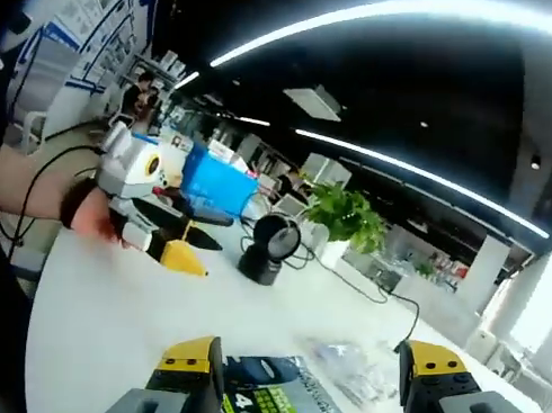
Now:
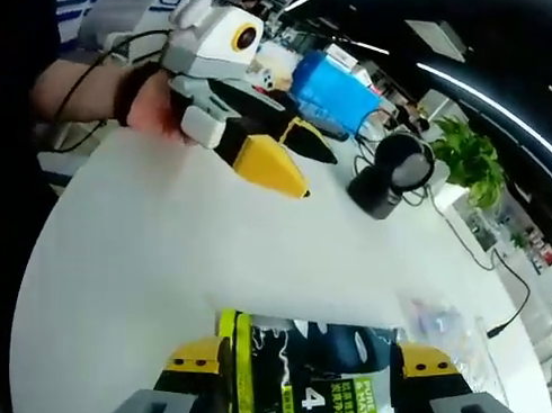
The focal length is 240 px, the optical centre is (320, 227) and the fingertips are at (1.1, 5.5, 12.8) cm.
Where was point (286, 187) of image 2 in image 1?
[192, 270]
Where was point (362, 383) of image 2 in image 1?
[275, 390]
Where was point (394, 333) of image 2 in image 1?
[293, 360]
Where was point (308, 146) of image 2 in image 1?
[201, 241]
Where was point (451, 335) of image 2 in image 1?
[351, 357]
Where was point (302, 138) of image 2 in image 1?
[196, 236]
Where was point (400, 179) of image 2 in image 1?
[275, 252]
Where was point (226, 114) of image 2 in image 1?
[150, 228]
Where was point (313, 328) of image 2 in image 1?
[230, 359]
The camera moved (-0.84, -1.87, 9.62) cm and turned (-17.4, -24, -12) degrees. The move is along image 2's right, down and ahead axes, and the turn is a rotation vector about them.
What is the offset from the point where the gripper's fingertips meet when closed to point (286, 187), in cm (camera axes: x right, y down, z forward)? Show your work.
Match in image 1: (192, 270)
Lens distortion: too large to triangulate
Estimated depth ≈ 14.5 cm
Right of the camera = (x - centre x) × depth / focal length = (286 - 320) × 14.5 / 240 = -2.1 cm
Down from the camera = (y - centre y) × depth / focal length = (187 - 227) × 14.5 / 240 = -2.4 cm
Offset = (right, down, depth) - fingertips = (-2.1, -2.4, 14.5) - (1.1, 5.5, 12.8) = (-3.2, -7.9, 1.7) cm
Between the fingers? no
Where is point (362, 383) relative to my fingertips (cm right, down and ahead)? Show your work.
Match in image 1: (275, 390)
Lens distortion: too large to triangulate
Estimated depth ≈ 14.0 cm
Right of the camera ≈ 2.9 cm
Down from the camera ≈ 10.9 cm
Offset = (right, down, depth) - fingertips = (2.9, 10.9, 14.0) - (1.1, 5.5, 12.8) = (1.8, 5.4, 1.2) cm
Between the fingers? no
